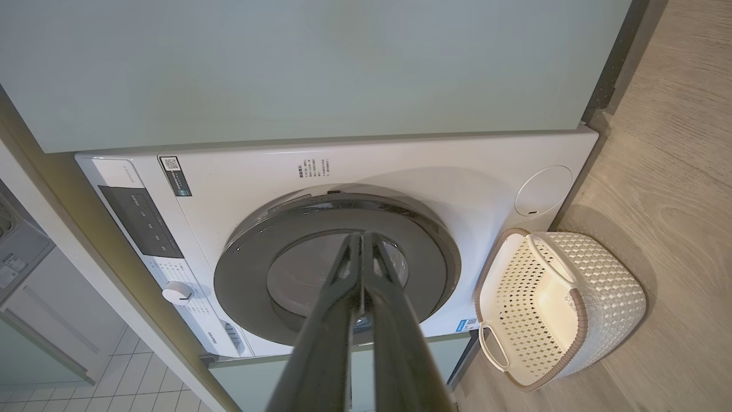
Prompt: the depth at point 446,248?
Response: 19.2 inches.

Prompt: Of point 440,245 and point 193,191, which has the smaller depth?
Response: Point 193,191.

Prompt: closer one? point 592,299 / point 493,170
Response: Point 592,299.

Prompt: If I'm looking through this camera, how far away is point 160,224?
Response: 16.9 inches.

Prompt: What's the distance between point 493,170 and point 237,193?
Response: 15.9 inches.

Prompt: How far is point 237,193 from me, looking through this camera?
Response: 16.1 inches.

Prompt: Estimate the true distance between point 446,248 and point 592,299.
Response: 8.4 inches.

